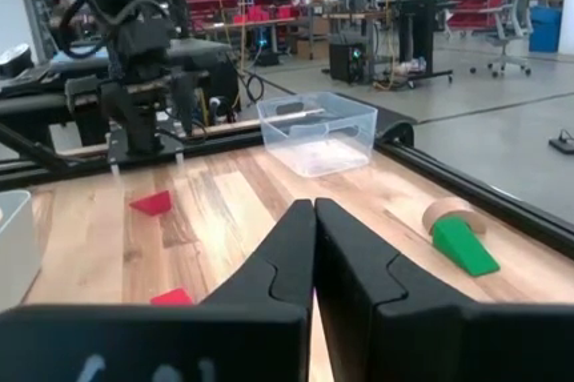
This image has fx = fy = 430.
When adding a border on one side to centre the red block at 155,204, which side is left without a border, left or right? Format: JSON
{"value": "right"}
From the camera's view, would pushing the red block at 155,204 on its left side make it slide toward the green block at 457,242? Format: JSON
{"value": "yes"}
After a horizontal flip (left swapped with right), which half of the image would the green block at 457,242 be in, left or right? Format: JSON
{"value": "left"}
